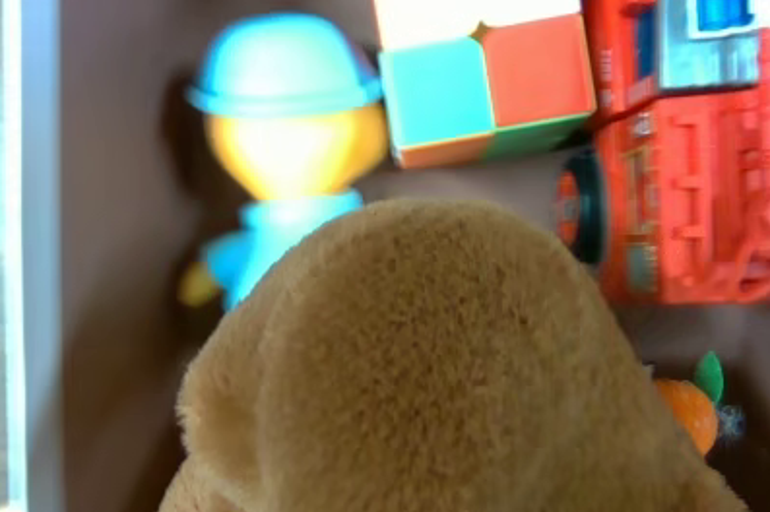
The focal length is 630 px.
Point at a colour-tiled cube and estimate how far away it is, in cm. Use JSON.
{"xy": [485, 66], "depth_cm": 15.8}
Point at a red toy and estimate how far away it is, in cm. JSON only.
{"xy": [710, 192], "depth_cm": 14.0}
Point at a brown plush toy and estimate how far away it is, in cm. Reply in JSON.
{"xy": [439, 445], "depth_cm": 7.4}
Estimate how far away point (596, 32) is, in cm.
15.9
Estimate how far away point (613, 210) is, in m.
0.167
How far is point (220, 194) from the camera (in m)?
0.211
